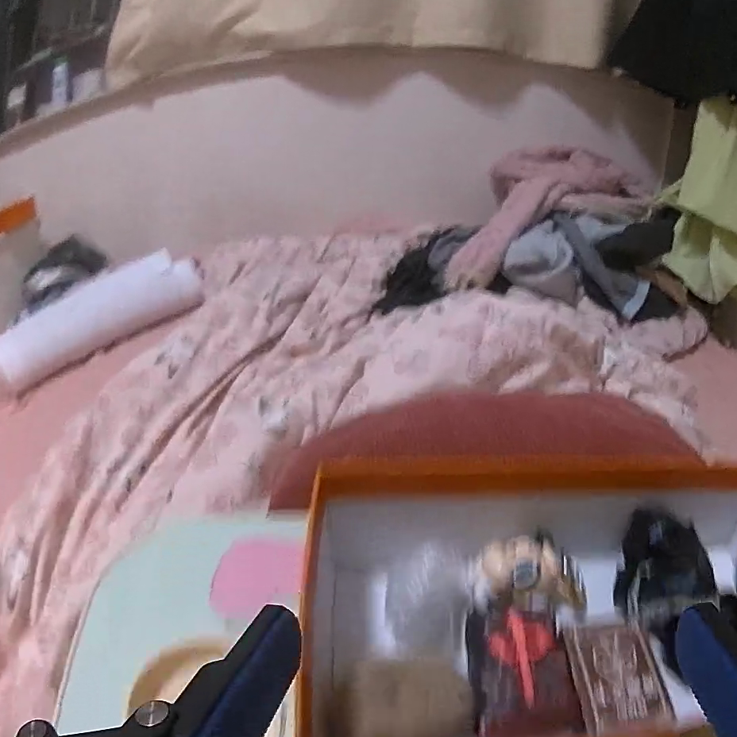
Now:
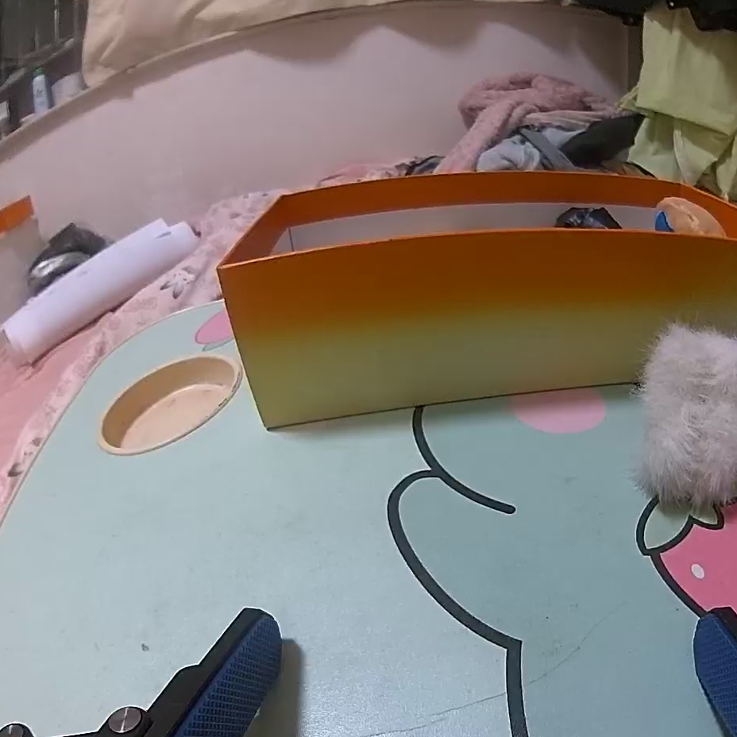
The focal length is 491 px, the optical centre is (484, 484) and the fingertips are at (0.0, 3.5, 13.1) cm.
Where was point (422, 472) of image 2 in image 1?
out of view
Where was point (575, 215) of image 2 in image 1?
[656, 527]
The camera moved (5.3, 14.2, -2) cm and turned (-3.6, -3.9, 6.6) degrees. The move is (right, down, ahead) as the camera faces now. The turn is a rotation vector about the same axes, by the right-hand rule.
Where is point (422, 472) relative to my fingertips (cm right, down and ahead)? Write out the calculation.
In image 1: out of view, so can't triangulate
Estimated depth: about 16.4 cm
Right of the camera = (x - centre x) * depth / focal length = (422 - 484) * 16.4 / 491 = -2.1 cm
Down from the camera = (y - centre y) * depth / focal length = (472 - 484) * 16.4 / 491 = -0.4 cm
From the fingertips = (right, down, depth) - fingertips = (-2.1, -0.4, 16.4) - (0.0, 3.5, 13.1) = (-2.1, -3.9, 3.3) cm
Between the fingers? no
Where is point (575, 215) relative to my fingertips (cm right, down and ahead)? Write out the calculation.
In image 1: (656, 527)
Lens distortion: too large to triangulate
Estimated depth: about 23.8 cm
Right of the camera: about 5.0 cm
Down from the camera: about -14.8 cm
From the fingertips = (right, down, depth) - fingertips = (5.0, -14.8, 23.8) - (0.0, 3.5, 13.1) = (5.0, -18.3, 10.7) cm
Between the fingers? no
